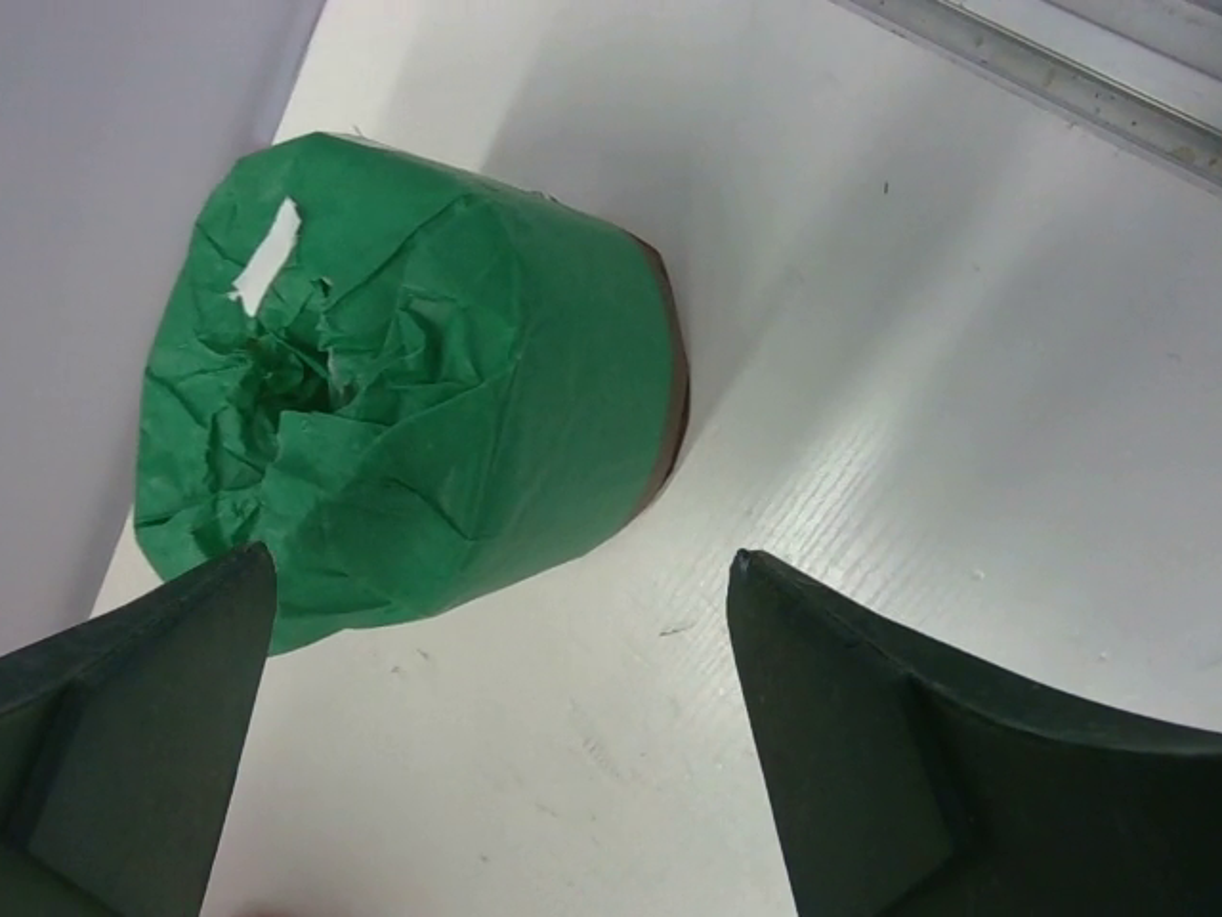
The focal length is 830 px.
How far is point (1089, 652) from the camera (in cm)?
21.0
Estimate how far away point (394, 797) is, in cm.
34.4
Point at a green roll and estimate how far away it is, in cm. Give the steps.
Position in the image: (417, 383)
Endpoints: (340, 629), (485, 180)
Size in pixels = sqrt((485 - 340)^2 + (629 - 180)^2) = 472 px
Physical size ≈ 9.6 cm
Distance = focal length * physical size / size in pixels = 830 * 9.6 / 472 = 16.9 cm
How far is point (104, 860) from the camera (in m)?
0.087
